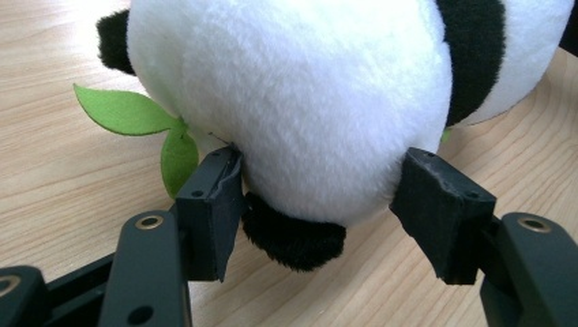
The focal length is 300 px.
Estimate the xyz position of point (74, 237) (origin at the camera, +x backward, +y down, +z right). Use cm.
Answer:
(-12.7, 3.2, -9.2)

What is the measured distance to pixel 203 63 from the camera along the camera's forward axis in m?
0.09

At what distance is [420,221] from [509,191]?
0.552ft

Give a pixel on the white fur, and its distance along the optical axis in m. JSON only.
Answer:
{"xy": [307, 102], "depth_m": 0.082}

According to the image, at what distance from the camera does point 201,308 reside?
121mm

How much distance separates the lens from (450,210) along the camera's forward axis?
0.07 metres

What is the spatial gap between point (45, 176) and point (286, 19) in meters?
0.14

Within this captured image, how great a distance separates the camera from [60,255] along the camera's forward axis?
121 mm

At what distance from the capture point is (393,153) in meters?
0.09

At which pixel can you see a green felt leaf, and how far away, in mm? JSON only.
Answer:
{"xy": [128, 113], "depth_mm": 108}

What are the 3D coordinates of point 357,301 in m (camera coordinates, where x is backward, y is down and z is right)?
(-0.136, 0.064, 0.033)

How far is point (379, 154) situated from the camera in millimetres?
87

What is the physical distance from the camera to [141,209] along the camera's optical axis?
0.14 metres

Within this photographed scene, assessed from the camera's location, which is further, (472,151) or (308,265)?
(472,151)

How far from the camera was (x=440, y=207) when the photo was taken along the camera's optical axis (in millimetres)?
74

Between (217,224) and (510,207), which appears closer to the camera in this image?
(217,224)

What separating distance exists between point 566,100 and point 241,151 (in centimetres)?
37.6

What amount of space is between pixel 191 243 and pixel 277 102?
1.70 inches

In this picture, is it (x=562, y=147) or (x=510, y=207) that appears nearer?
(x=510, y=207)
